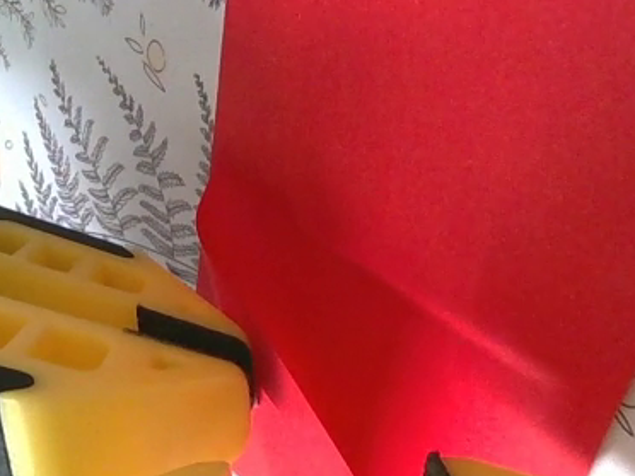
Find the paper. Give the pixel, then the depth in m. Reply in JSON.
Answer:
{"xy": [543, 82], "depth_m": 0.090}

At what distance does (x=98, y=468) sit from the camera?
9.1cm

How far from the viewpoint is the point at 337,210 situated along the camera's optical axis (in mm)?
124

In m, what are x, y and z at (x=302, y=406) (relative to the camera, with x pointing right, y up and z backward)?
(-0.003, -0.034, -0.136)

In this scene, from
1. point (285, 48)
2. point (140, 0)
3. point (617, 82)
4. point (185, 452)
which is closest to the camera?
point (617, 82)

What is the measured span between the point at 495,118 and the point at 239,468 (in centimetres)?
11.0

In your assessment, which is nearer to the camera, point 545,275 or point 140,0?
point 545,275

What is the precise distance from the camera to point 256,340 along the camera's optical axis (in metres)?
0.138

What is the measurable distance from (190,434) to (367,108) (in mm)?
60

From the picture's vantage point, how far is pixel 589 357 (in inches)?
3.72

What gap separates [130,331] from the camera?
11.5 centimetres

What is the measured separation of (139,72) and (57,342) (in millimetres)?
82

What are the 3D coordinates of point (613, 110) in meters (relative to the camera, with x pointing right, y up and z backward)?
(0.038, 0.016, -0.084)

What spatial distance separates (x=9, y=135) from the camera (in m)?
0.230

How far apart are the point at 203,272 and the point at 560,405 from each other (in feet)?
0.297

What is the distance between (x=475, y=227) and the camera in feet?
0.339

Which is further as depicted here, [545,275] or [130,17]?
[130,17]

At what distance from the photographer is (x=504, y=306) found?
4.05 inches
